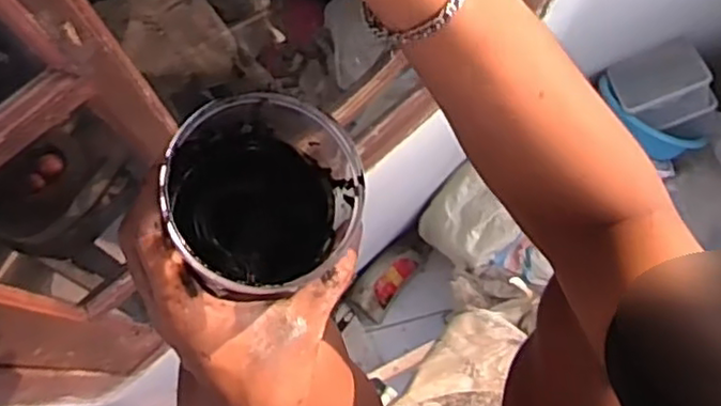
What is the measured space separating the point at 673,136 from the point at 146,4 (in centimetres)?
100.6

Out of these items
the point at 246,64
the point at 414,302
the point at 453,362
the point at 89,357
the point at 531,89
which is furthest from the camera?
the point at 414,302

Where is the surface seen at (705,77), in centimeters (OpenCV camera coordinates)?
(64.4, -23.4, 135.0)

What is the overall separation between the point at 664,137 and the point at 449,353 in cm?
78.1

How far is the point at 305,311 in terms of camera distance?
0.365 m

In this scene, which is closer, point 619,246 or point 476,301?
point 619,246

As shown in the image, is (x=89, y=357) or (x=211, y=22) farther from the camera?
(x=211, y=22)

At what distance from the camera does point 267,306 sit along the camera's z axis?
37.0cm

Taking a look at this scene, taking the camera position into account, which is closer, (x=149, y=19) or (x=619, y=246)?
(x=619, y=246)

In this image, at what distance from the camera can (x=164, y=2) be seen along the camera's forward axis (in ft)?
3.151

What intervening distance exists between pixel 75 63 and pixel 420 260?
1.429m

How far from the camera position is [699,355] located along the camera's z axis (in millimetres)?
1403

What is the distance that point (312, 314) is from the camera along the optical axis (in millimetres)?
366

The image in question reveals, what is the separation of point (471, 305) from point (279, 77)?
0.467m

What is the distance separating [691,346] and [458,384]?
2.716 feet

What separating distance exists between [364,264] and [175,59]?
845mm

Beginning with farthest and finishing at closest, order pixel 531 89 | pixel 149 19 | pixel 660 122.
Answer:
1. pixel 660 122
2. pixel 149 19
3. pixel 531 89

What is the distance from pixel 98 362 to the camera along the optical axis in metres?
0.776

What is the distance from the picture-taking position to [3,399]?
625 millimetres

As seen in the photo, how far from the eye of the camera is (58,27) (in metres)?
0.335

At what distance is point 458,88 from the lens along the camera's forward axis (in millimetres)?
312

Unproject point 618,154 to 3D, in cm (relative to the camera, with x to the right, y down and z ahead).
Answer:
(12.1, -2.3, 33.8)

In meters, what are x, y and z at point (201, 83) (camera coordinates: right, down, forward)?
(-0.223, -0.168, 1.018)
